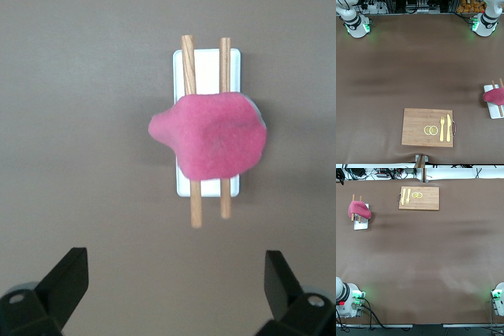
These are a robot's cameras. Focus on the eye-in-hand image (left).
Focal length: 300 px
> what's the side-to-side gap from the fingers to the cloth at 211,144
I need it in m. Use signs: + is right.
0.029
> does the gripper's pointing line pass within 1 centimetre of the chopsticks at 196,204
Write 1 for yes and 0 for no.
0
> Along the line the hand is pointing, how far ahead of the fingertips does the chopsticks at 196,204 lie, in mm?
229
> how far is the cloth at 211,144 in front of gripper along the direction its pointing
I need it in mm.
219
